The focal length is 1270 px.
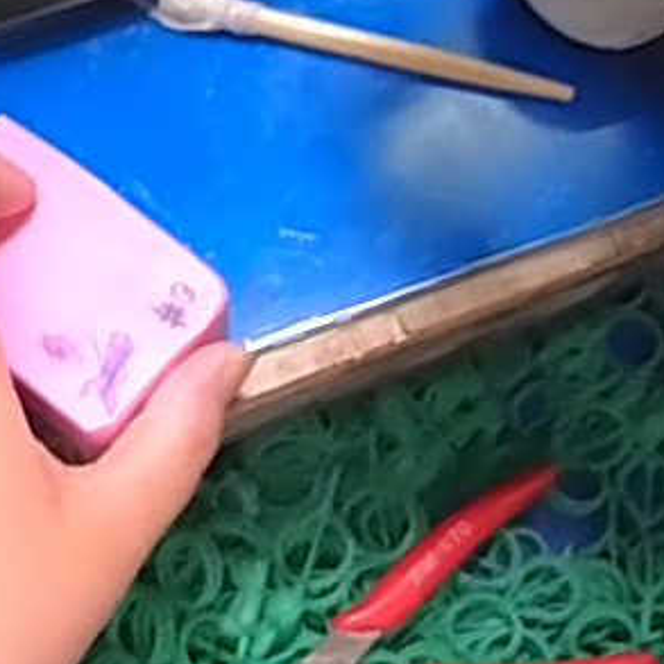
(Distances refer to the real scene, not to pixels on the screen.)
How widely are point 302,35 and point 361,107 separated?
0.92 inches

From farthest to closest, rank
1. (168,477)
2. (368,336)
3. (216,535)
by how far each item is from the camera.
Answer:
(216,535)
(368,336)
(168,477)

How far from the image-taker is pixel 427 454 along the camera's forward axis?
1.364 feet

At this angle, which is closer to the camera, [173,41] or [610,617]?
[173,41]

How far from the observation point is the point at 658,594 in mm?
410

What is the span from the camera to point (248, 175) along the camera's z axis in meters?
0.32

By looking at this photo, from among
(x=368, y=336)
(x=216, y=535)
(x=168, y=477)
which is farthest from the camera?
(x=216, y=535)

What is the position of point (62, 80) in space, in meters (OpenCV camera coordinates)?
(-0.068, -0.064, 0.323)

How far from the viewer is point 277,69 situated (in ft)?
1.07

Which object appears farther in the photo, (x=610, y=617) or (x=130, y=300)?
(x=610, y=617)

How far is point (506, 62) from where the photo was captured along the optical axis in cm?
33.0

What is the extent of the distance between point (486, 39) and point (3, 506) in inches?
6.87

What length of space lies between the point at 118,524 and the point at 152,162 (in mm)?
102

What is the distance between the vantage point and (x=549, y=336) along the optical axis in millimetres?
452

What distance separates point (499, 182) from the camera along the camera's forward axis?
0.32m

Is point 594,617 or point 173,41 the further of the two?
point 594,617

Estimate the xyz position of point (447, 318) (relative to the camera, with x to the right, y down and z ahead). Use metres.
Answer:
(0.027, -0.003, 0.311)

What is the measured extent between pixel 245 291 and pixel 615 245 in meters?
0.09

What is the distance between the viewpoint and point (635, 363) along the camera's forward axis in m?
0.45

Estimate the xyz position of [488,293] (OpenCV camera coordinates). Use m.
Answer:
(0.037, -0.009, 0.314)

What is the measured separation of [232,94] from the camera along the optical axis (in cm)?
32.4

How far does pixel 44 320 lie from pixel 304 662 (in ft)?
0.55

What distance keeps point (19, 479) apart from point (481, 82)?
6.25 inches
